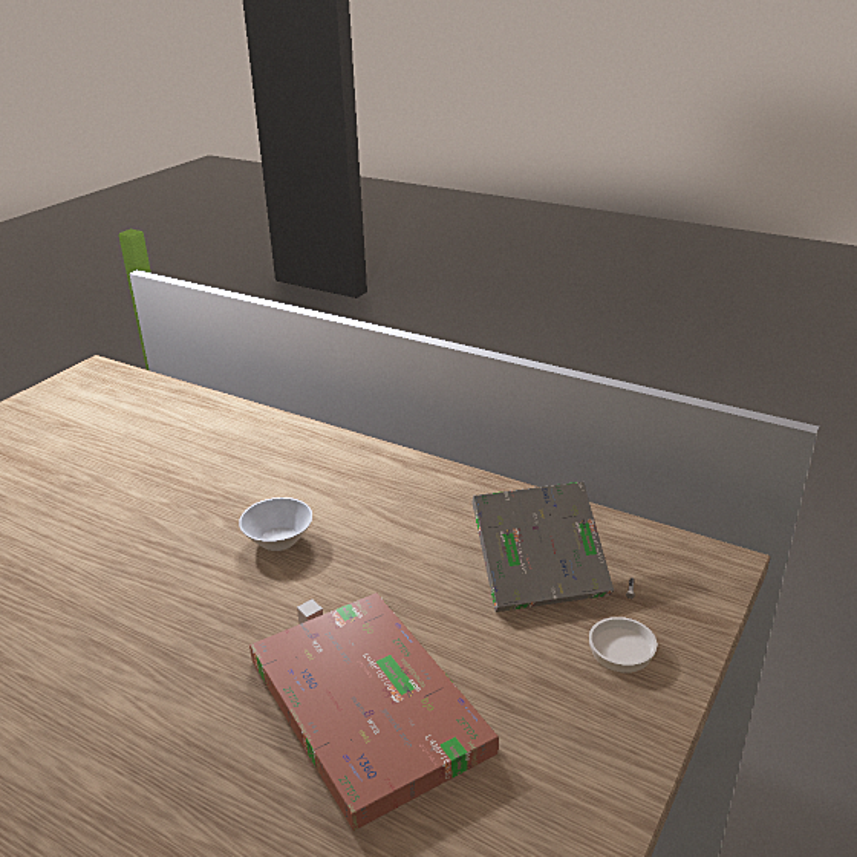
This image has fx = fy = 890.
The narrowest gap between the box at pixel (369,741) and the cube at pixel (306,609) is 1.1 cm.
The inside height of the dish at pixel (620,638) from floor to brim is 1.2 cm.
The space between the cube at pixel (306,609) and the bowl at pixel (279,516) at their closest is 11.0 cm.
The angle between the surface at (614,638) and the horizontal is 0°.
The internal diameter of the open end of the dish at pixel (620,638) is 6.8 cm.
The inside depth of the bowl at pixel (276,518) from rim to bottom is 3.2 cm.
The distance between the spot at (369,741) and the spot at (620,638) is 31.6 cm.
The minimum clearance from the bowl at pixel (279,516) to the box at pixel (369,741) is 14.3 cm.
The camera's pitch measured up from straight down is 59°.
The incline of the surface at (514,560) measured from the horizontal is 31°.
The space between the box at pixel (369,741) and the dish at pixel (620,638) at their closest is 16.0 cm.
